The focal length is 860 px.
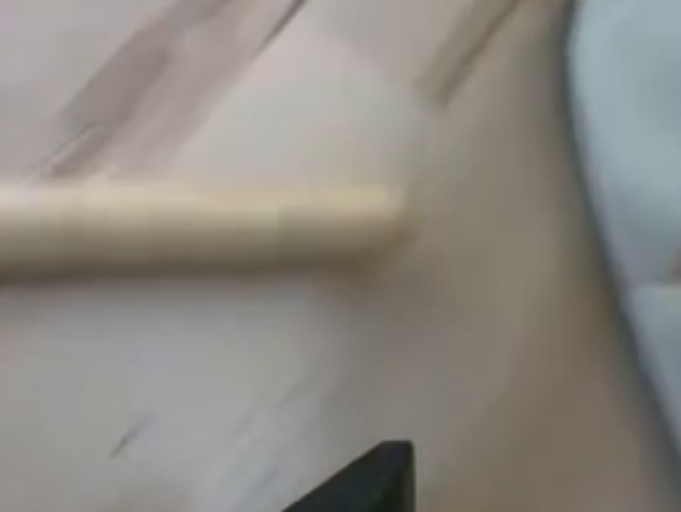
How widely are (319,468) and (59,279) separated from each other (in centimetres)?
6.7

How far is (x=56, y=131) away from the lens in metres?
0.197

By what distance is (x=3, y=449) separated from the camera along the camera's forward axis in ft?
0.582

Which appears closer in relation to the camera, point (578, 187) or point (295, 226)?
point (295, 226)

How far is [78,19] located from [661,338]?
15.9 centimetres

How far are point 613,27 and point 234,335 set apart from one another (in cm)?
12.9

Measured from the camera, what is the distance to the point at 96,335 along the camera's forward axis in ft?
0.617

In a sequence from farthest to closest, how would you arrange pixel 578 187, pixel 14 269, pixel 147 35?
1. pixel 578 187
2. pixel 147 35
3. pixel 14 269

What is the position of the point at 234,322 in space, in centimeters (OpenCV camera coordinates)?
(-2.3, 1.5, 19.7)

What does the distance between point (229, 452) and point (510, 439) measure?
6.9 centimetres

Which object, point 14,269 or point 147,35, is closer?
point 14,269

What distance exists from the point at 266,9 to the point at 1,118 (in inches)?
2.59

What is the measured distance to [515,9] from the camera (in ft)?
0.802

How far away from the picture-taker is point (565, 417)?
216 millimetres

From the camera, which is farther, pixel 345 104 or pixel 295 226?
pixel 345 104

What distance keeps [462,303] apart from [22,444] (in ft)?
0.336

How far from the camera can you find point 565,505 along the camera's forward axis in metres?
0.209

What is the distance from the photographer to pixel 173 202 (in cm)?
18.5

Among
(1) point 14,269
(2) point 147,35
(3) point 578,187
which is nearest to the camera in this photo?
(1) point 14,269

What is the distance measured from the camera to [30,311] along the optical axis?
186mm

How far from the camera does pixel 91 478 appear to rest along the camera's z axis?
180 millimetres

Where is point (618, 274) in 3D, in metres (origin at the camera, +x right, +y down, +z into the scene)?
(0.077, 0.005, 0.230)

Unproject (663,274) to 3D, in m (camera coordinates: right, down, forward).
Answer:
(0.083, 0.004, 0.211)
